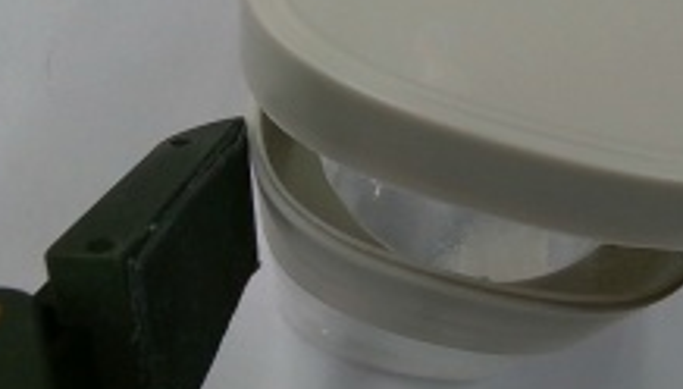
How far is the spot at (x=380, y=352) away from the spot at (x=477, y=384)?
(1) 0.020 m
(2) 0.031 m
(3) 0.008 m
(4) 0.013 m
2
The spot at (x=1, y=36) and the spot at (x=493, y=142): distance?
(1) 0.418 m
(2) 0.198 m
2
Please report the distance between the lens and the spot at (x=493, y=142).
(1) 0.140 m
(2) 0.066 m
2
Please estimate how far the spot at (x=277, y=346) lies from the spot at (x=173, y=274).
(1) 0.115 m
(2) 0.076 m
1
